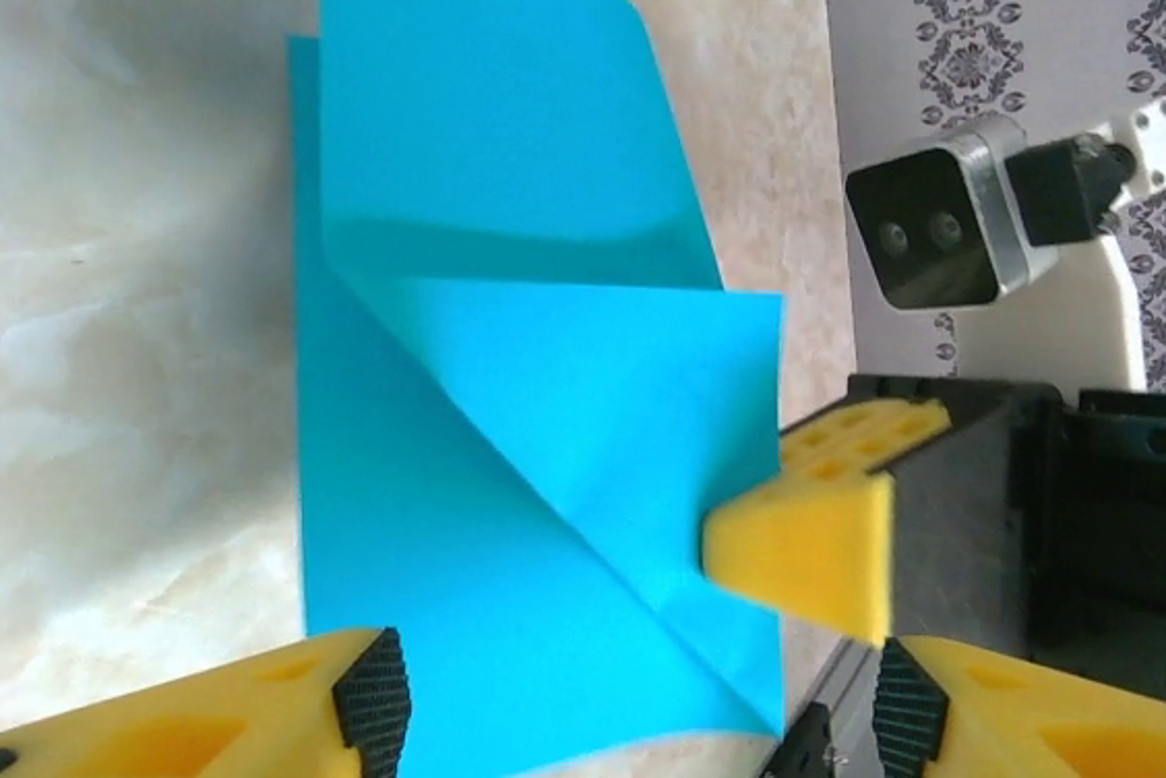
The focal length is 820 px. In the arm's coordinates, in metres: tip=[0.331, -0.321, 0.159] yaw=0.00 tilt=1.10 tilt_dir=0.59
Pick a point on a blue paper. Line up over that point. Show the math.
Blue paper: at (540, 387)
Spot straight below the gripper: (65, 556)
Error right in the image ≈ 0.036 m
Error up in the image ≈ 0.036 m
Image right, in the arm's axes = (cos(yaw), sin(yaw)) = (cos(0.00), sin(0.00)) = (1.000, 0.000)
Image up, in the arm's axes = (-sin(yaw), cos(yaw)) = (0.000, 1.000)
Move = error right · image right + error up · image up = 0.036 · (1.000, 0.000) + 0.036 · (0.000, 1.000) = (0.036, 0.036) m
New position = tip + move = (0.331, -0.321) + (0.036, 0.036) = (0.367, -0.285) m
Distance to move = √(0.036² + 0.036²) = 0.051 m
Lined up to begin with (within 0.02 m)? 0.051 ≥ 0.02, so no
